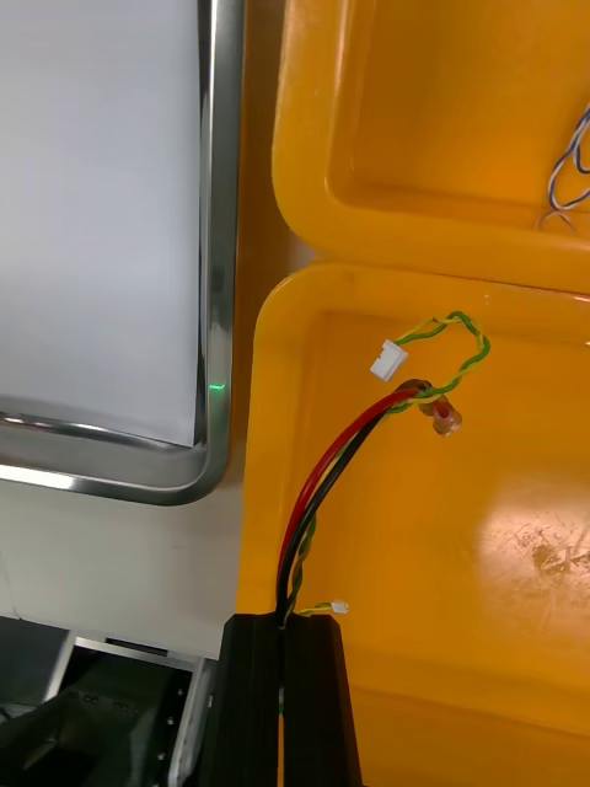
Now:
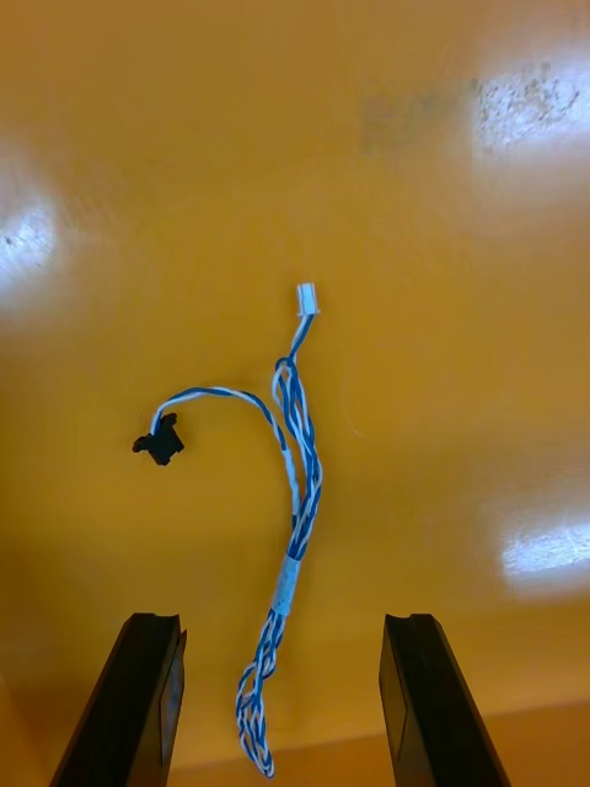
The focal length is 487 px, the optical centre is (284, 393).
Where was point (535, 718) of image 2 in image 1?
out of view
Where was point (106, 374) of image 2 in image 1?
out of view
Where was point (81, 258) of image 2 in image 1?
out of view
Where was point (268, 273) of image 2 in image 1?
out of view
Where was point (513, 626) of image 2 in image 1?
out of view
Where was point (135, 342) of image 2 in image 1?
out of view
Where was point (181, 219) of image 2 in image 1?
out of view
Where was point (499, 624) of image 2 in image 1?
out of view
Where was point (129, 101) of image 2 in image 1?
out of view
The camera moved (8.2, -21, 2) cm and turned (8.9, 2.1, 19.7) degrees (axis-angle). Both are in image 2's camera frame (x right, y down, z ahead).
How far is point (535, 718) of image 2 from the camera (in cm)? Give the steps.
In image 1: out of view, so can't triangulate
Depth ≈ 17.6 cm
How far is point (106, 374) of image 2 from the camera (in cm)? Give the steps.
In image 1: out of view, so can't triangulate
Depth ≈ 13.6 cm
